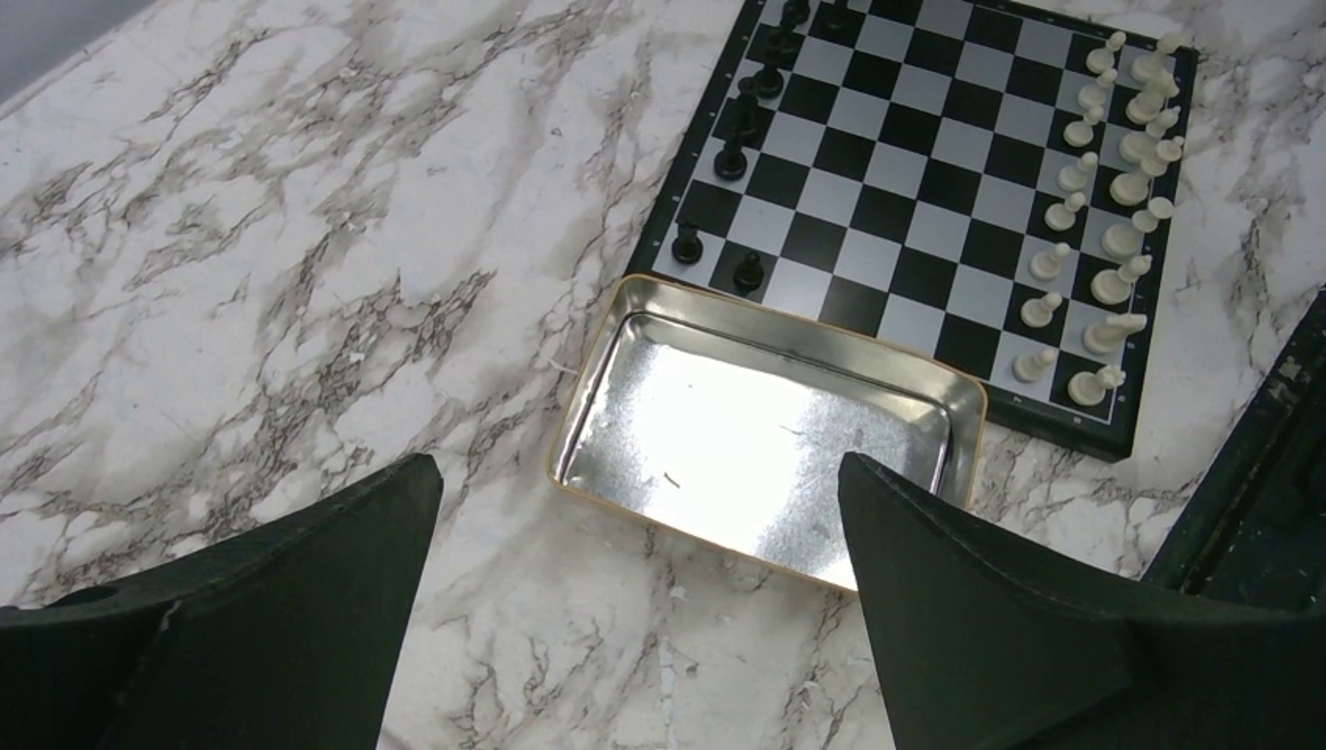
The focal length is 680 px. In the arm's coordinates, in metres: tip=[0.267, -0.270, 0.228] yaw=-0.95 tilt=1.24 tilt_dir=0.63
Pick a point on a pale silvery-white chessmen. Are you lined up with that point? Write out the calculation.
Pale silvery-white chessmen: at (1120, 242)
Spot straight below the gripper: (658, 568)
Gap right in the image ≈ 0.260 m
Gap up in the image ≈ 0.172 m
Image right, in the arm's axes = (cos(yaw), sin(yaw)) = (cos(-0.95), sin(-0.95)) = (0.582, -0.813)
Image up, in the arm's axes = (-sin(yaw), cos(yaw)) = (0.813, 0.582)
Move = gap right · image right + gap up · image up = 0.260 · (0.582, -0.813) + 0.172 · (0.813, 0.582) = (0.291, -0.111) m
New position = tip + move = (0.267, -0.270) + (0.291, -0.111) = (0.558, -0.381) m
Distance to move = √(0.291² + (-0.111)²) = 0.311 m
Lined up (within 0.02 m)? 0.311 ≥ 0.02, so no
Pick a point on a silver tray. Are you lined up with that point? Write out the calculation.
Silver tray: at (729, 397)
Spot straight below the gripper: (658, 568)
Gap right in the image ≈ 0.039 m
Gap up in the image ≈ 0.090 m
Image right, in the arm's axes = (cos(yaw), sin(yaw)) = (cos(-0.95), sin(-0.95)) = (0.582, -0.813)
Image up, in the arm's axes = (-sin(yaw), cos(yaw)) = (0.813, 0.582)
Move = gap right · image right + gap up · image up = 0.039 · (0.582, -0.813) + 0.090 · (0.813, 0.582) = (0.096, 0.021) m
New position = tip + move = (0.267, -0.270) + (0.096, 0.021) = (0.363, -0.249) m
Distance to move = √(0.096² + 0.021²) = 0.098 m
Lined up (within 0.02 m)? 0.098 ≥ 0.02, so no
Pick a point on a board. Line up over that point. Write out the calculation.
Board: at (895, 191)
Spot straight below the gripper: (658, 568)
Gap right in the image ≈ 0.139 m
Gap up in the image ≈ 0.210 m
Image right, in the arm's axes = (cos(yaw), sin(yaw)) = (cos(-0.95), sin(-0.95)) = (0.582, -0.813)
Image up, in the arm's axes = (-sin(yaw), cos(yaw)) = (0.813, 0.582)
Move = gap right · image right + gap up · image up = 0.139 · (0.582, -0.813) + 0.210 · (0.813, 0.582) = (0.252, 0.009) m
New position = tip + move = (0.267, -0.270) + (0.252, 0.009) = (0.519, -0.261) m
Distance to move = √(0.252² + 0.009²) = 0.252 m
Lined up before moving (within 0.02 m)? 0.252 ≥ 0.02, so no
